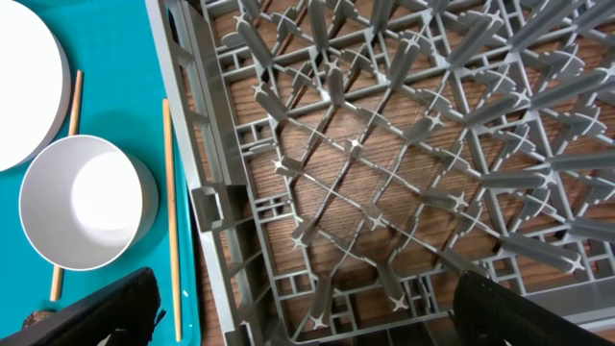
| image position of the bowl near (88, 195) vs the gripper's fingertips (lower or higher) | higher |
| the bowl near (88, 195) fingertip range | 12.1 inches |
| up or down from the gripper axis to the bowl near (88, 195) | down |
